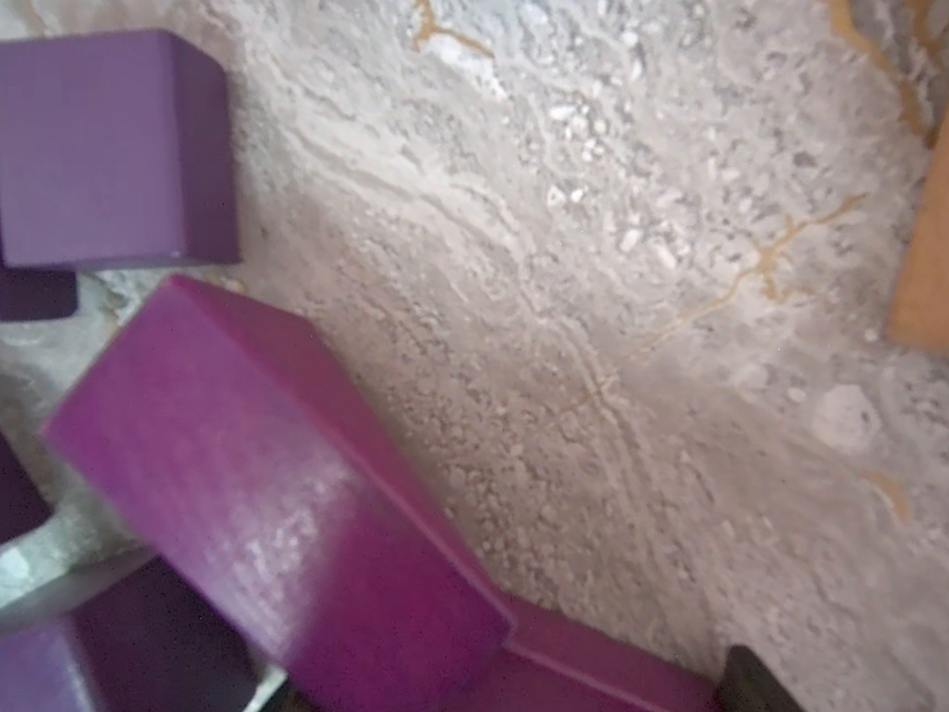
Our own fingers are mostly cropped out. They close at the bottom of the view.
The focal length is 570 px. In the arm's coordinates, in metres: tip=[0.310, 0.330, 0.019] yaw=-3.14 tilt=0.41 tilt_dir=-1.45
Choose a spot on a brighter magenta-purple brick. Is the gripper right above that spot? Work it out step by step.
Brighter magenta-purple brick: at (271, 511)
Going straight down, the gripper lands at: (521, 683)
Error right in the image ~ -0.031 m
Error up in the image ~ 0.034 m
Image right, in the arm's axes = (cos(yaw), sin(yaw)) = (cos(-3.14), sin(-3.14)) = (-1.000, -0.002)
Image up, in the arm's axes = (-sin(yaw), cos(yaw)) = (0.002, -1.000)
Move = error right * image right + error up * image up = -0.031 * (-1.000, -0.002) + 0.034 * (0.002, -1.000) = (0.031, -0.034) m
Goal = tip + move = (0.310, 0.330) + (0.031, -0.034) = (0.341, 0.296) m
Distance to move = sqrt(0.031**2 + (-0.034)**2) = 0.046 m
Lined up (within 0.02 m)? 0.046 >= 0.02, so no
